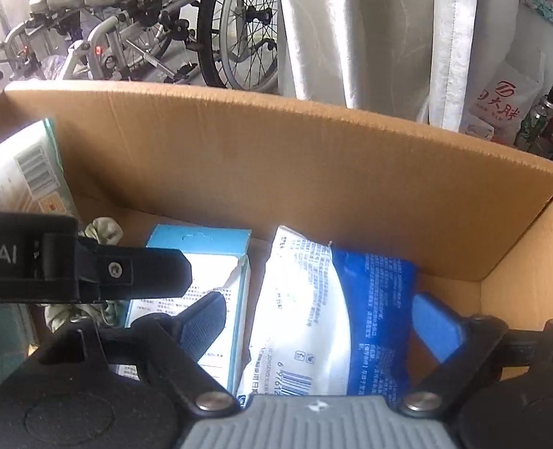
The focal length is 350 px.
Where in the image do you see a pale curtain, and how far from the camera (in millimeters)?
[361,10], 398 millimeters

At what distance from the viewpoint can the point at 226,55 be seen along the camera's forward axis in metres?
0.799

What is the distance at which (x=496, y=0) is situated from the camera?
336mm

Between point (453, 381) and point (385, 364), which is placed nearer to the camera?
point (453, 381)

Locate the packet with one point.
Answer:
[337, 314]

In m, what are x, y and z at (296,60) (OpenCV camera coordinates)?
(0.026, -0.258, 0.520)

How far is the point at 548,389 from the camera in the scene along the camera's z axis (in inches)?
1.86

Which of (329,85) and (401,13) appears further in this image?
(329,85)

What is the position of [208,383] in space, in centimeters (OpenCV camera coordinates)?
(-1.4, 3.2, 6.5)

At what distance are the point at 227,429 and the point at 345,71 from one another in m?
0.499

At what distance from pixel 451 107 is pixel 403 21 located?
0.152m

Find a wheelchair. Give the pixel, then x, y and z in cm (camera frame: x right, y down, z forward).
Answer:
[162,20], at (-24.6, -41.2, 61.6)

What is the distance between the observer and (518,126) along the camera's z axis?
2.747 ft

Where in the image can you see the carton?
(200,266)

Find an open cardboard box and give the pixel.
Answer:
[361,171]

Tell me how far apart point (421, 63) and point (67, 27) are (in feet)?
3.226

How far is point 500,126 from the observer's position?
32.82 inches

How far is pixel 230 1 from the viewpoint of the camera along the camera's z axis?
2.273 feet

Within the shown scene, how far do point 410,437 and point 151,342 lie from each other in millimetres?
62

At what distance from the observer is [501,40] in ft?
1.312

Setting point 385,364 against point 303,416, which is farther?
point 385,364

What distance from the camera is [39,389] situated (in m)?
0.055
